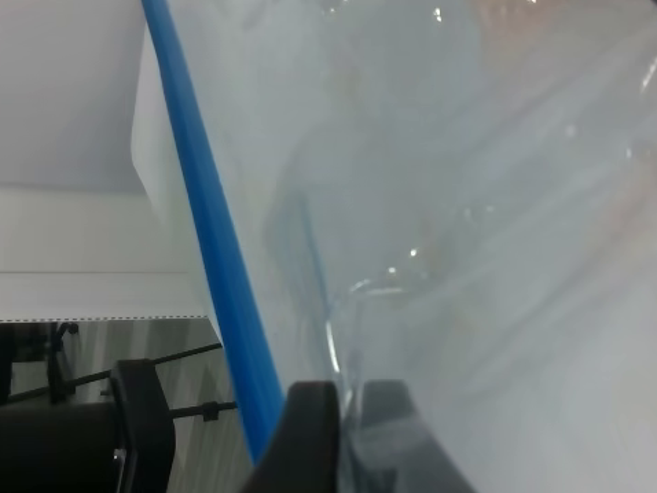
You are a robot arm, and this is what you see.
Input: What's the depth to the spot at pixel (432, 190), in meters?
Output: 0.362
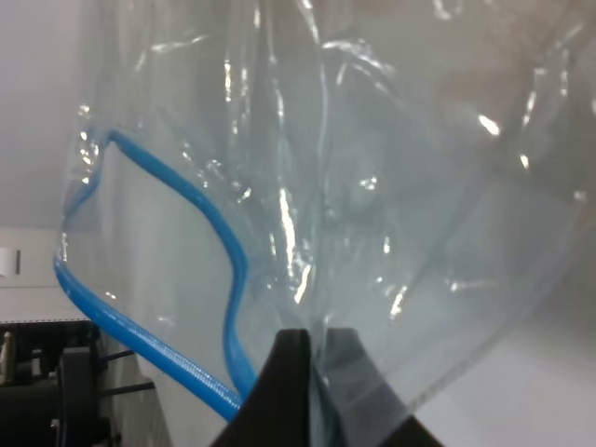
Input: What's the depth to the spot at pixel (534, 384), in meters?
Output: 0.108
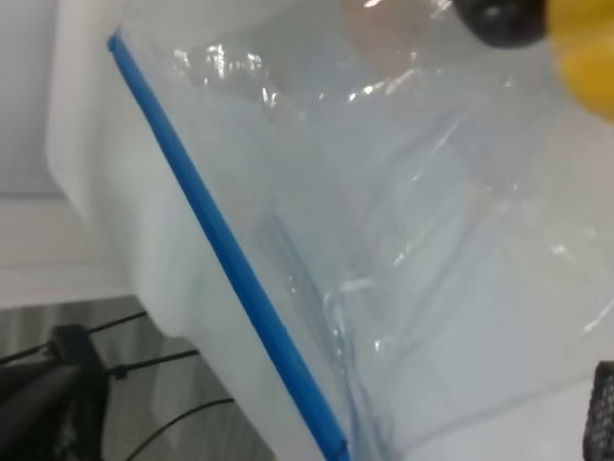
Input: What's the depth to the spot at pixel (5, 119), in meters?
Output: 0.859
